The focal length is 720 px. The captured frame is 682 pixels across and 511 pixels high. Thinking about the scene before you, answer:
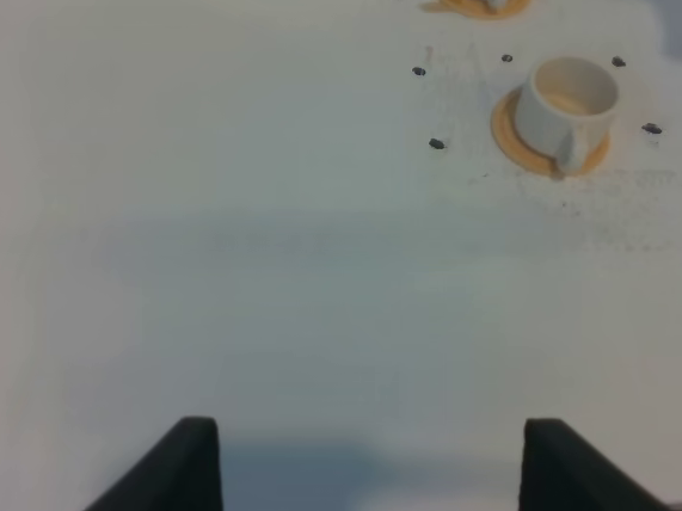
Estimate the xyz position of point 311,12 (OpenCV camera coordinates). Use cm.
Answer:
(-2.1, -16.8, 50.7)

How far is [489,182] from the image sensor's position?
434mm

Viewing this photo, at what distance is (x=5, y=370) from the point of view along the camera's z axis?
349 millimetres

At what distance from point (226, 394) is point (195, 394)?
1.5 cm

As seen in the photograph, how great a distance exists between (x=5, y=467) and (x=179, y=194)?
6.55 inches

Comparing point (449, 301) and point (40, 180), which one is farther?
point (40, 180)

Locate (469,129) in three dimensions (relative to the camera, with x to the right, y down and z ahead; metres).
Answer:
(0.081, -0.079, 0.457)

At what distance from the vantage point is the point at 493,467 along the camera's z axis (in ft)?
1.102

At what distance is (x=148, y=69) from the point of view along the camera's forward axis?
0.466m

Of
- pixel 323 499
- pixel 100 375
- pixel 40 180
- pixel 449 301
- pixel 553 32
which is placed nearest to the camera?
pixel 323 499

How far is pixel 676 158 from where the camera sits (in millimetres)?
455

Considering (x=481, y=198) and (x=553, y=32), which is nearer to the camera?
(x=481, y=198)

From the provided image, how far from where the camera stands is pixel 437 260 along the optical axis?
1.313 feet

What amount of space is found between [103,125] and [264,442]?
219 mm

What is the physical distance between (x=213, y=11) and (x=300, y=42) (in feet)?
0.213

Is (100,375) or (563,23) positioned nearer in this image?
(100,375)

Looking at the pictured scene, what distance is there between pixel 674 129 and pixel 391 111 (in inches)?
7.24

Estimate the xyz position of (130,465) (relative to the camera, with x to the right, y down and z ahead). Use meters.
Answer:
(-0.094, 0.094, 0.328)

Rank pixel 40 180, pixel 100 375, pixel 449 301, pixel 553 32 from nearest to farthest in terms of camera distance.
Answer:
1. pixel 100 375
2. pixel 449 301
3. pixel 40 180
4. pixel 553 32

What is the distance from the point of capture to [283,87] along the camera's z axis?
0.466 m

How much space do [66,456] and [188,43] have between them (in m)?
0.277

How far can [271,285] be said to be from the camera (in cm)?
38.5

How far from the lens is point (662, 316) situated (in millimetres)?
390
